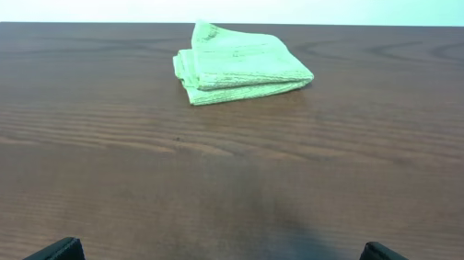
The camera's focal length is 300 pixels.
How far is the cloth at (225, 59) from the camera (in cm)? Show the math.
Actual span: about 15.6 cm
Edge pixels: (174, 67), (289, 51)
Span in pixels = sqrt((289 - 174)^2 + (67 - 51)^2) = 116 px
Depth = focal length * actual span / span in pixels = 300 * 15.6 / 116 = 40.3 cm
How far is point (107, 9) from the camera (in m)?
0.584
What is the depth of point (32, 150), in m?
0.328
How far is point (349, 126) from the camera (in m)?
0.338
